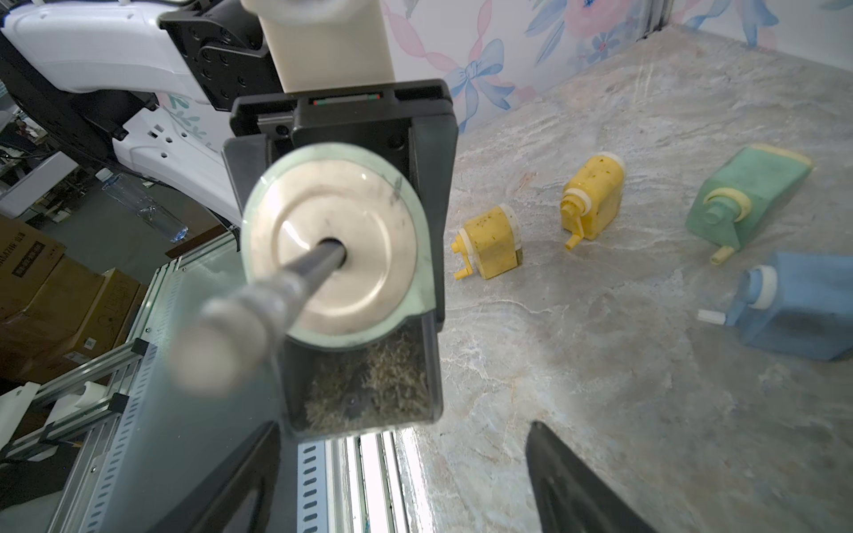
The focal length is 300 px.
How far into the scene is the yellow sharpener near (487, 243), counting from the camera? Use mm. Answer: 376 mm
What's the lateral misalignment of the yellow sharpener near (487, 243) relative to the jaws? Use mm. Answer: right 97 mm
